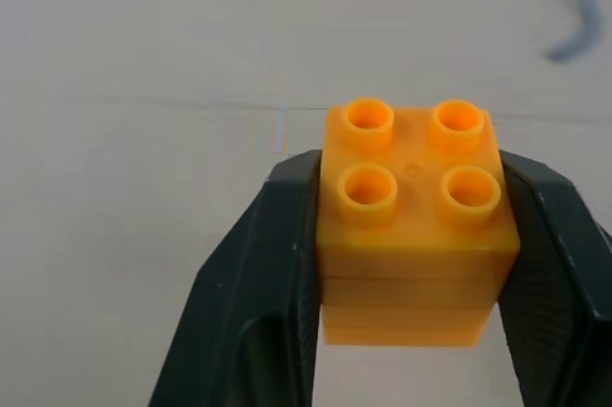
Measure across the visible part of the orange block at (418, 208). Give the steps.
Actual size ≈ 4.4 cm
Edges: (416, 345), (420, 108)
Size in pixels = √((420 - 416)² + (345 - 108)²) = 237 px
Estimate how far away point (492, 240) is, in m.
0.076
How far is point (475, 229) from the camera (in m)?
0.076
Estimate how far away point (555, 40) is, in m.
0.334
